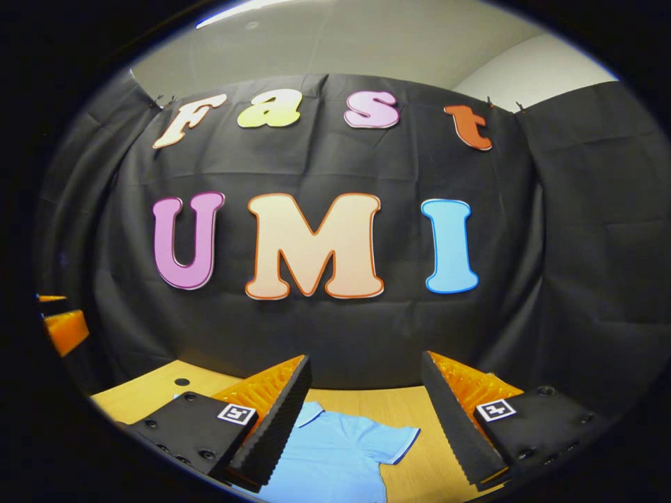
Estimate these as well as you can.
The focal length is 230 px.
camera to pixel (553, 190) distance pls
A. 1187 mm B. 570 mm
B
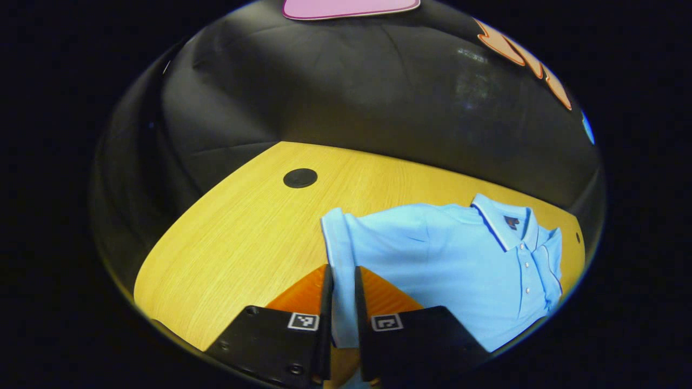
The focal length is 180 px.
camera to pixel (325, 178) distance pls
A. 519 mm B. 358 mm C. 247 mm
C
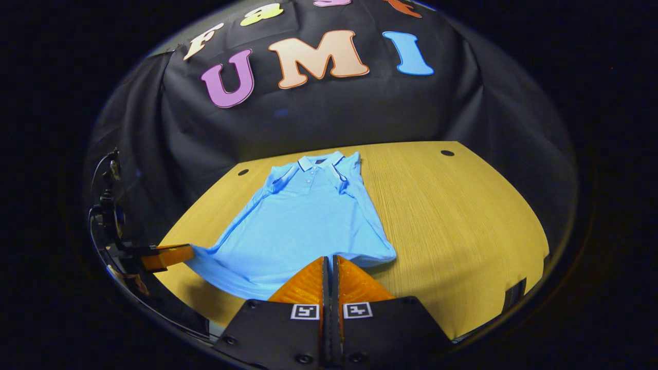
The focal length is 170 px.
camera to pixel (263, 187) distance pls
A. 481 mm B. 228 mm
A
